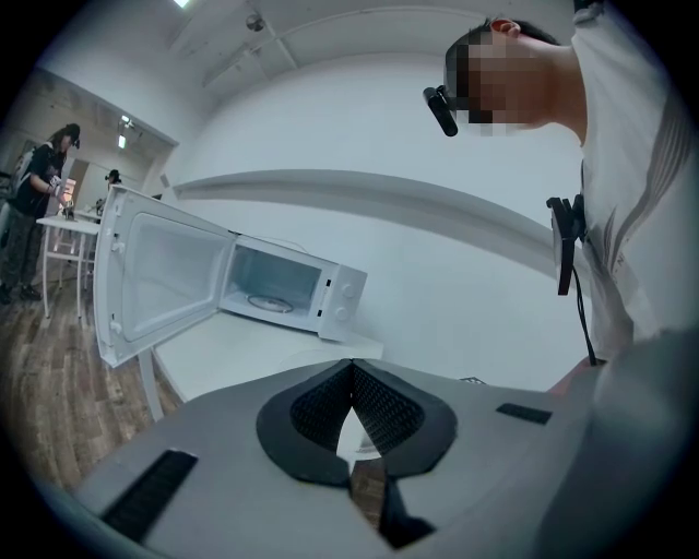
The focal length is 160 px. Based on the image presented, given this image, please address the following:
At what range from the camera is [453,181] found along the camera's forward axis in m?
0.59

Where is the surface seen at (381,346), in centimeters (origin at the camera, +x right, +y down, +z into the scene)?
(12.1, 26.5, 61.4)

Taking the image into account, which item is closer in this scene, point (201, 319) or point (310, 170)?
point (201, 319)

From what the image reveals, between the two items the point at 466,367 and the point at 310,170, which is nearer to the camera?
the point at 466,367

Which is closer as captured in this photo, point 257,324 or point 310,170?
point 257,324

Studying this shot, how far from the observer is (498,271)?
0.65 meters

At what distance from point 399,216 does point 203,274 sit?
836 millimetres

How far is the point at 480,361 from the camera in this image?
2.119 feet

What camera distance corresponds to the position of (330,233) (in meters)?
0.89

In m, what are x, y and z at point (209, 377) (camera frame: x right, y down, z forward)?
(-0.242, 0.167, 0.204)

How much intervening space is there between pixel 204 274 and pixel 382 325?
0.74 meters

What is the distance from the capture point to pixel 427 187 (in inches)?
25.39

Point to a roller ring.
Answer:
[267, 302]

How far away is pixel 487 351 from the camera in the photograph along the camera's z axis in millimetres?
640

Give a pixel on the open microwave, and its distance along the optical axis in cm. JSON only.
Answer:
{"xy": [288, 288], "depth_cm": 74.7}

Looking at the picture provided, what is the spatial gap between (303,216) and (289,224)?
0.328 ft

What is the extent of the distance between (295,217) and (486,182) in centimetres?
103.8

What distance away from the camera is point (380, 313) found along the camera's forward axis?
79.5 cm

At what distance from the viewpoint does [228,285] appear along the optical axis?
0.47 m
